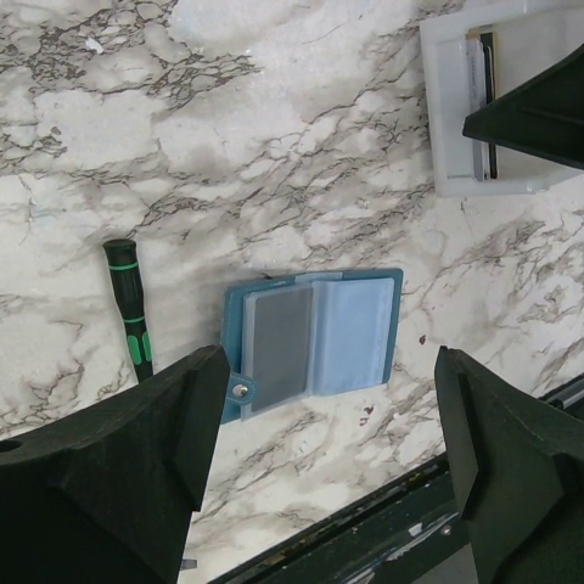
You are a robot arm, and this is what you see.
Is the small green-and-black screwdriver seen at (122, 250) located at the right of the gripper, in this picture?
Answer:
No
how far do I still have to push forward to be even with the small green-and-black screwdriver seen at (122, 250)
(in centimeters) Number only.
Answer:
11.6
